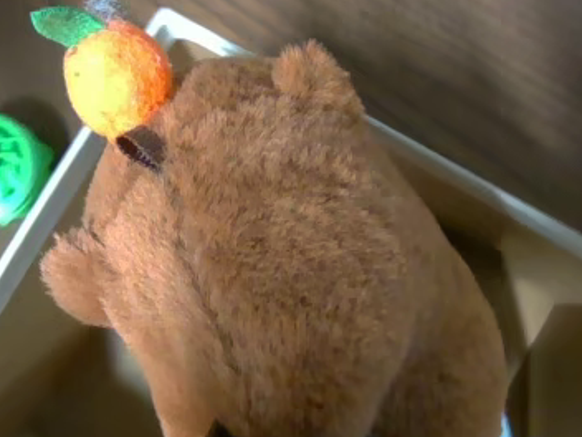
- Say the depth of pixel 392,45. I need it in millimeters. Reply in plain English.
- The depth of pixel 392,45 is 268 mm.
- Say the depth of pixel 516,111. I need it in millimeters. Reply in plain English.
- The depth of pixel 516,111 is 261 mm.
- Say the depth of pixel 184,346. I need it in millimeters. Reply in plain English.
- The depth of pixel 184,346 is 84 mm.
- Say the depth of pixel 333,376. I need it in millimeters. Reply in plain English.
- The depth of pixel 333,376 is 76 mm.
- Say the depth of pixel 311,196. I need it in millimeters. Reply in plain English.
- The depth of pixel 311,196 is 91 mm.
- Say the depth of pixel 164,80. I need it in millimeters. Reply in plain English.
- The depth of pixel 164,80 is 106 mm.
